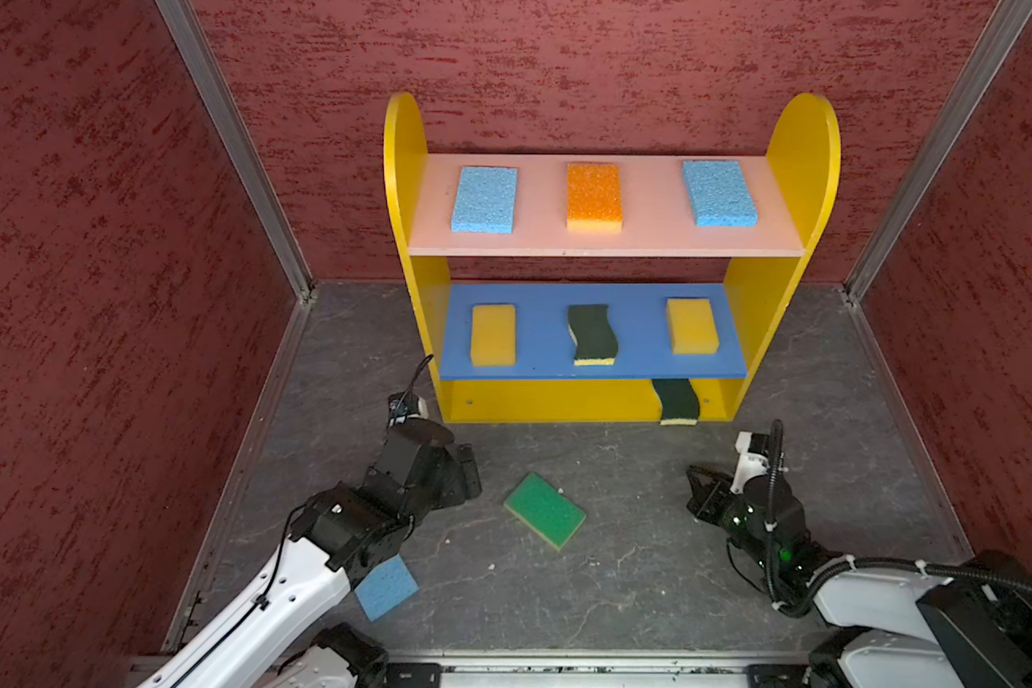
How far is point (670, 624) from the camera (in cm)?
82.1
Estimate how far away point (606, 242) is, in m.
0.72
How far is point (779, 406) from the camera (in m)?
1.06
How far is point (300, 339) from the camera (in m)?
1.17
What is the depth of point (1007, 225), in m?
0.87
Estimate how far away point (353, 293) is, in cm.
123.8
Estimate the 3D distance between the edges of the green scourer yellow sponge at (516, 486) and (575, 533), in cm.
11.8
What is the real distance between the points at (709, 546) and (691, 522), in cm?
4.5
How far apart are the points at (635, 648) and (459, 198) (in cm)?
65.3
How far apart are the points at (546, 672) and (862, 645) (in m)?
0.40
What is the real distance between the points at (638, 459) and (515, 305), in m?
0.34
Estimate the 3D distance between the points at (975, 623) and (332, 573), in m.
0.52
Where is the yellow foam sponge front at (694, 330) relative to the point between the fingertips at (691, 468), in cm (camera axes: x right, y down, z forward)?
1.3, -21.6, 3.3
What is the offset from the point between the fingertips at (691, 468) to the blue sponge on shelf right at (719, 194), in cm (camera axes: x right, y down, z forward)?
0.2, -39.1, -14.7
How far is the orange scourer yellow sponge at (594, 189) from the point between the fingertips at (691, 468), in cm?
45.5
